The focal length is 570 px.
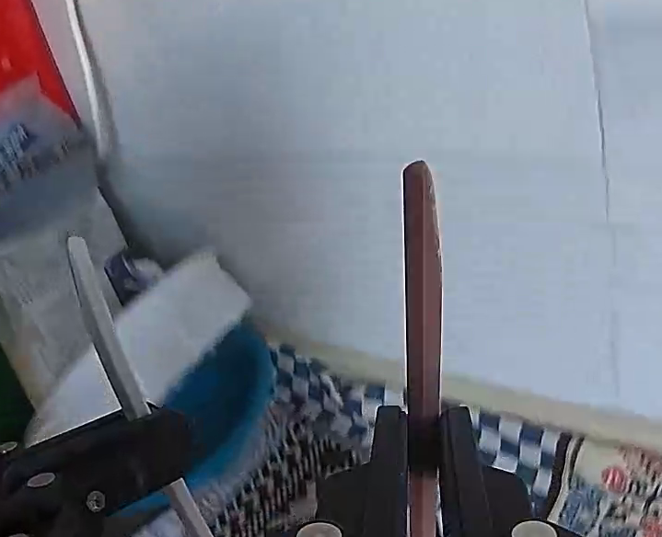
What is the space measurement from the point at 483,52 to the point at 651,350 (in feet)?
0.551

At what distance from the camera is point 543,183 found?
236 millimetres

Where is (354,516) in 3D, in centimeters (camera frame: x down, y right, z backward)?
(4.0, 0.3, -8.7)

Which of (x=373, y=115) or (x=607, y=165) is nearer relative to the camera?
(x=607, y=165)

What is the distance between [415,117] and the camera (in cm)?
25.7

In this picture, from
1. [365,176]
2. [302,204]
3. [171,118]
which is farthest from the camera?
[171,118]

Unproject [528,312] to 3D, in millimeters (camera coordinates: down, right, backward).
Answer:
(23, 104, -288)

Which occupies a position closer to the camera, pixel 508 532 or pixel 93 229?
pixel 508 532

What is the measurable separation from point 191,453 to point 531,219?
0.606ft

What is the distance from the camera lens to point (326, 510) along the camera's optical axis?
0.295 ft

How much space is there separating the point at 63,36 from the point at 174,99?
13.8cm

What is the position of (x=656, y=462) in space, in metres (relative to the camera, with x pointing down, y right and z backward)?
(0.108, 0.176, -0.262)

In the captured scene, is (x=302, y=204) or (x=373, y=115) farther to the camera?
(x=302, y=204)

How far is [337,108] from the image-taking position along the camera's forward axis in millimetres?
282

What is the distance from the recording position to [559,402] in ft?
1.028

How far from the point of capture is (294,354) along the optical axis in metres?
0.438

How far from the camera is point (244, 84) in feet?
1.020

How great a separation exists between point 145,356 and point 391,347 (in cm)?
16.8

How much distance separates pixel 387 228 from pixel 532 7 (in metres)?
0.154

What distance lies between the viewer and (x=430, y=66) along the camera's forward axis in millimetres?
235

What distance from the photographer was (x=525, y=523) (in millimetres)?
78

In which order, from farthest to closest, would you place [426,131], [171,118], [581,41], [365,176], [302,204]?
[171,118], [302,204], [365,176], [426,131], [581,41]

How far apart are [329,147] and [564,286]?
0.472ft
